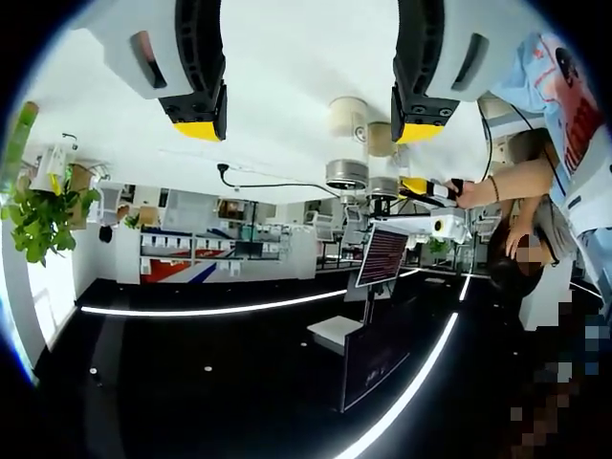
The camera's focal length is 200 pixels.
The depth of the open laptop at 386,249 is 772 millimetres.
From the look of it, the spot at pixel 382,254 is 756 millimetres from the camera.
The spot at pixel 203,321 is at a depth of 3316 millimetres.
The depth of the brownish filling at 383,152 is 266 millimetres.
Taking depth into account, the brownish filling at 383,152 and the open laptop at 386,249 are 580 millimetres apart.
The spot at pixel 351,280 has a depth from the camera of 2011 millimetres.
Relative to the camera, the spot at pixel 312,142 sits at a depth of 384 millimetres.
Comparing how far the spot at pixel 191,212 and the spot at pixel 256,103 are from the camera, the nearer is the spot at pixel 256,103.
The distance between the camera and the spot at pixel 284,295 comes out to 5292 millimetres.
